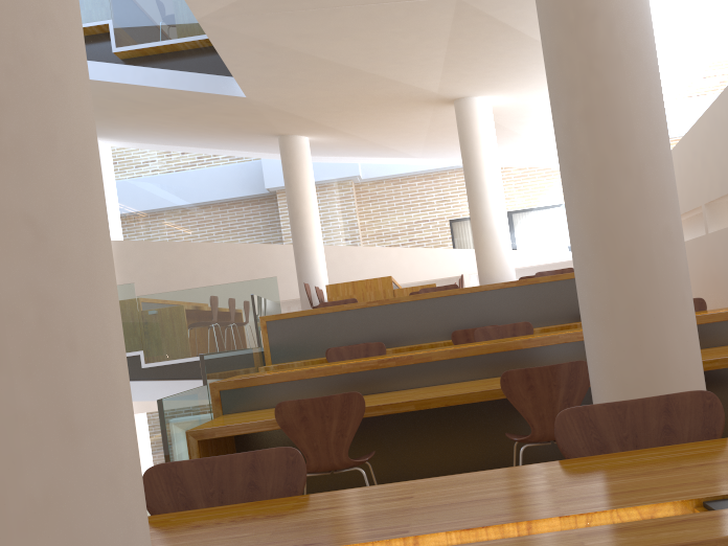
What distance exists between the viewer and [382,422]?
4874mm

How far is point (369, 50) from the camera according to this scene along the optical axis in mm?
8530

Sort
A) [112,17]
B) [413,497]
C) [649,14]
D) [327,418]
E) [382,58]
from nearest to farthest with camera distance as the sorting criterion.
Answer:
1. [413,497]
2. [649,14]
3. [327,418]
4. [382,58]
5. [112,17]

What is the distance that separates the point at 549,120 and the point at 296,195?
144 inches

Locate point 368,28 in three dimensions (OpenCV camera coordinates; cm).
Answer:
(4, -204, 785)

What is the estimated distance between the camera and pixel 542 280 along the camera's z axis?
303 inches

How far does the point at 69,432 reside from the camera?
0.88m

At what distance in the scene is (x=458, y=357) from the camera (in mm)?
4903

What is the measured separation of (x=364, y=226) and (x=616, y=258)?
38.8ft

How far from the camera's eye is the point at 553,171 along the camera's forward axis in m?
15.0

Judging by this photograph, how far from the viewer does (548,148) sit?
13.7 m

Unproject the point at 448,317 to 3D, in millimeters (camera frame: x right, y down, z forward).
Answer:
(707, 374, 7744)

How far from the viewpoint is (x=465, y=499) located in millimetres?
1630

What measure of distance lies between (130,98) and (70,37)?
1102cm

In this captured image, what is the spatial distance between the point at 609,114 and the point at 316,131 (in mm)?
9549

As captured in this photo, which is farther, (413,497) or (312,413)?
(312,413)

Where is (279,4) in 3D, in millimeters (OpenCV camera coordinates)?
(-632, -2025, 7136)

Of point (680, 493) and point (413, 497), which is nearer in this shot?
point (680, 493)

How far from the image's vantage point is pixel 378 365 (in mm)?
4932

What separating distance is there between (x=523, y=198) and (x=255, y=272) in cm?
448

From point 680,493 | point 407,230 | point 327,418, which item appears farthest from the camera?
point 407,230

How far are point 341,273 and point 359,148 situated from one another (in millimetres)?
2075

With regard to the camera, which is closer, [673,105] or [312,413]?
[312,413]
